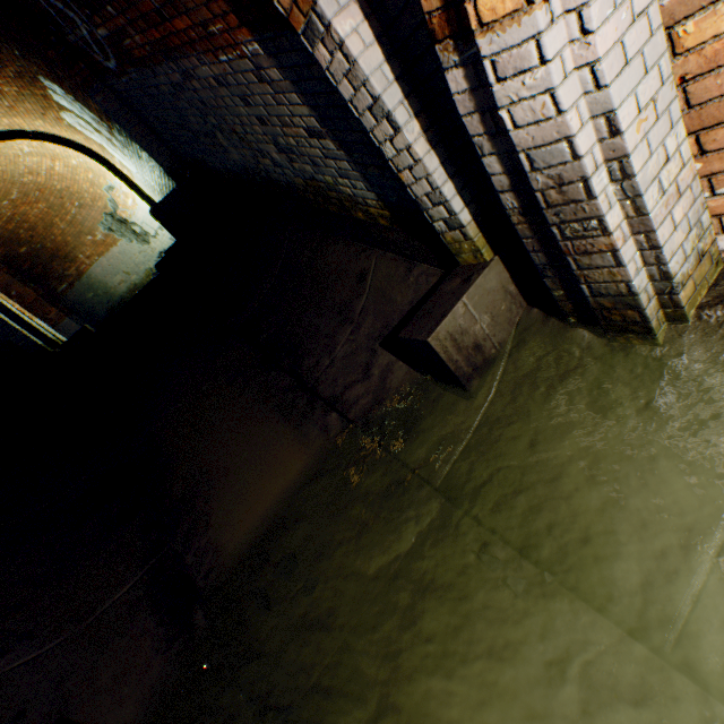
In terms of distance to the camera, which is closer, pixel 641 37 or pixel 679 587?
pixel 641 37

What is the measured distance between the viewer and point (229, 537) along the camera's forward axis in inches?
111

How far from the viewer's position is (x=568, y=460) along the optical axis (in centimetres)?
185

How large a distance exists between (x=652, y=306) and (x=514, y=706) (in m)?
1.80

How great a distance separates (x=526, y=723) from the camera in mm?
1421

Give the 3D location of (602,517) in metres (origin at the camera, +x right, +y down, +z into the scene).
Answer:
(1.06, 0.69, 1.60)

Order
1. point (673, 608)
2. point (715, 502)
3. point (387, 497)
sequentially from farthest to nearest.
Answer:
point (387, 497), point (715, 502), point (673, 608)

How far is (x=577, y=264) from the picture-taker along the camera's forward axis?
165 cm

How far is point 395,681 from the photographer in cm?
183

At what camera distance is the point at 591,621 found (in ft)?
4.93

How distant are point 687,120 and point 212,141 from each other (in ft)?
14.6

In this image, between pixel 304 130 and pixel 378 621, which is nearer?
pixel 378 621

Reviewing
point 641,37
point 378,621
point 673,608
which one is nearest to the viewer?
point 641,37

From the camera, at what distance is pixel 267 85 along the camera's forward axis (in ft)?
8.91

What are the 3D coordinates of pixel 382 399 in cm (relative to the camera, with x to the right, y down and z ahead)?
(16, 30, 282)

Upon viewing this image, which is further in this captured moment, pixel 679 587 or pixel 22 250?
pixel 22 250

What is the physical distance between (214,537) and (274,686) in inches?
43.1

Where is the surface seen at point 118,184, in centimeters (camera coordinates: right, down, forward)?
(-708, -514, 1051)

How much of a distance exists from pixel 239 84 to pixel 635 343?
340cm

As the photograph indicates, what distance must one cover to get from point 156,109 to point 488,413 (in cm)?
539

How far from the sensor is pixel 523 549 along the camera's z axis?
175cm

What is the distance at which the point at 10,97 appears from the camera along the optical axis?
720 cm

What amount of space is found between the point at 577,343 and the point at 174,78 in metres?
4.38
